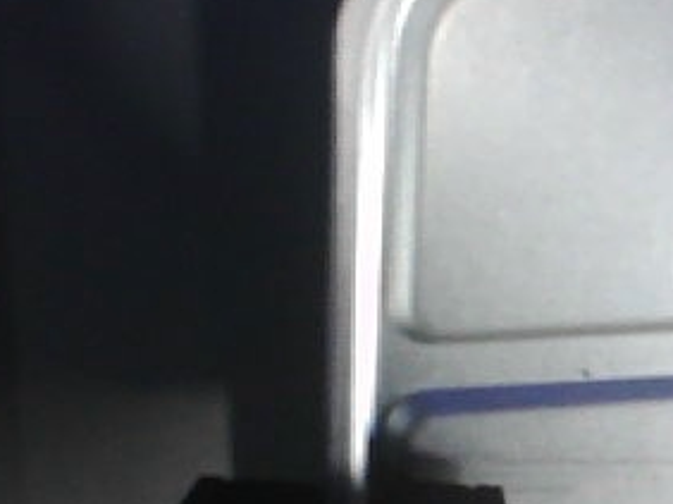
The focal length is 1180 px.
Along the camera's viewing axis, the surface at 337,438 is 12 cm out.
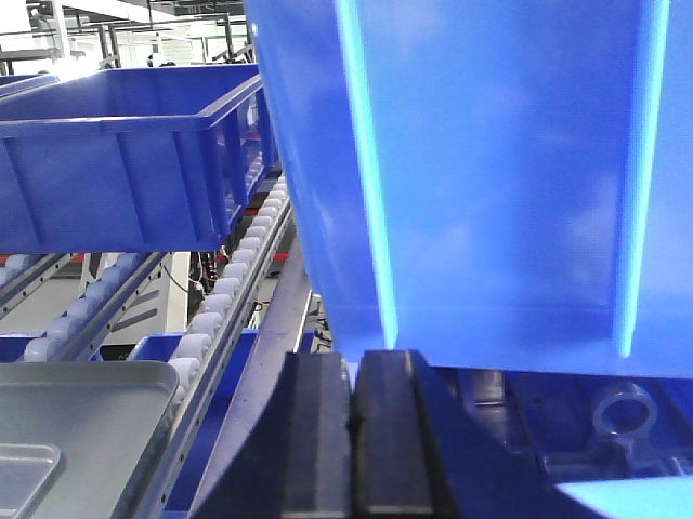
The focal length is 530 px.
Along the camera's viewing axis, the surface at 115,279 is 68 cm out.
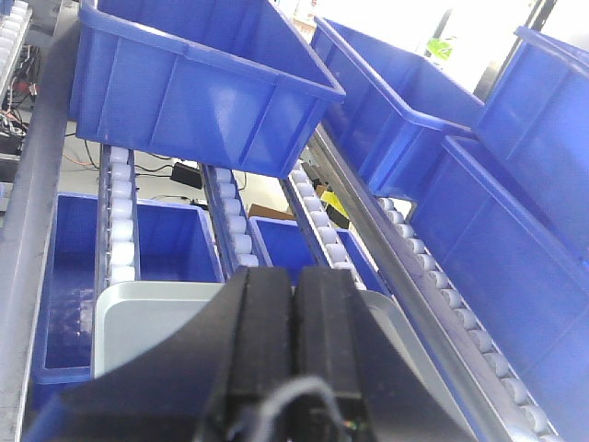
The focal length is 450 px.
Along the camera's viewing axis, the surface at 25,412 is 30 cm out.
